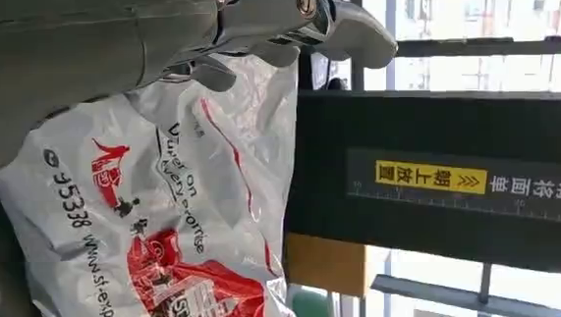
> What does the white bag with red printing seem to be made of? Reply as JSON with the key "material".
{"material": "plastic"}
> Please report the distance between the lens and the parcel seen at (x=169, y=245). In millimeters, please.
184
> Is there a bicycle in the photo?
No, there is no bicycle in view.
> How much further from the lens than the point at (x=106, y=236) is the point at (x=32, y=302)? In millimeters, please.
32
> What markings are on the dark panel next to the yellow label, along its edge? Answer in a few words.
Ruler-like tick marks
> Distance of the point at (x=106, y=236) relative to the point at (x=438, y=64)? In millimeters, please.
2396
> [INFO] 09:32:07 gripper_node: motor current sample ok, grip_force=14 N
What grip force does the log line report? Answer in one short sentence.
The log line reports a grip force of 14 N.
